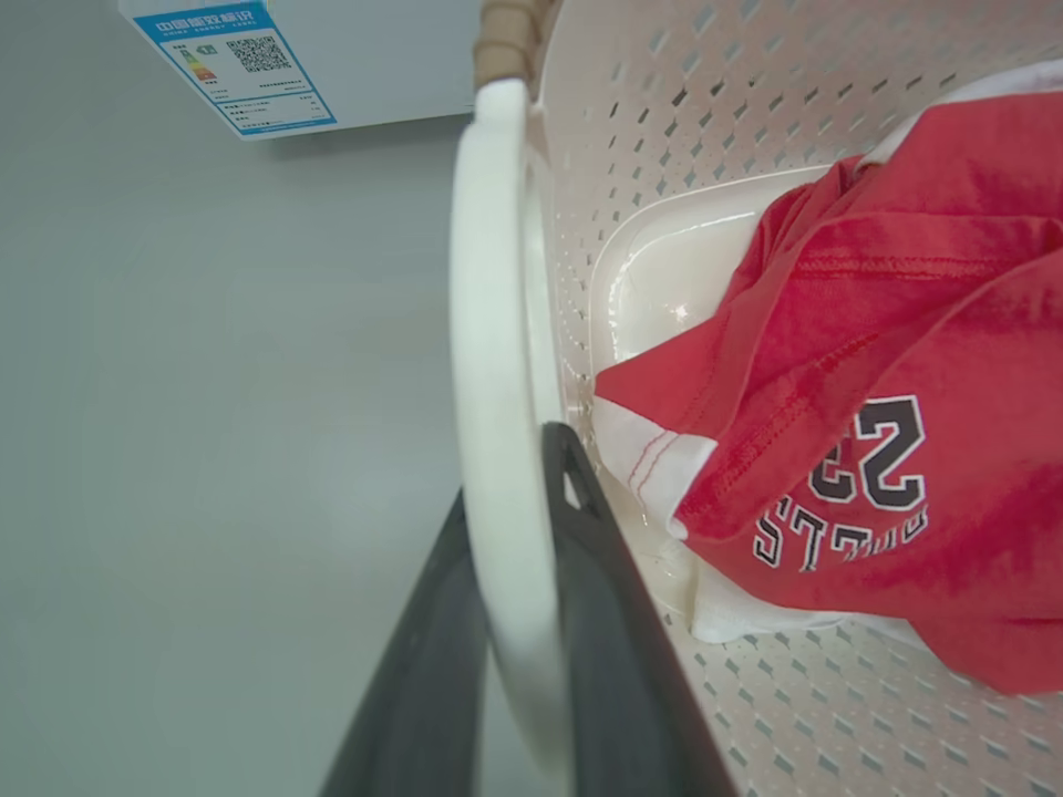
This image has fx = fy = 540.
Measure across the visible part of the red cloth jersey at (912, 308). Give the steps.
Actual size: about 14.9 cm
Edge pixels: (912, 132), (912, 624)
Size in pixels = 624 - 132 = 492 px
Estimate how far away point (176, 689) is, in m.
0.269
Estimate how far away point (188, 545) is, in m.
0.282
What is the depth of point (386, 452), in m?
0.287
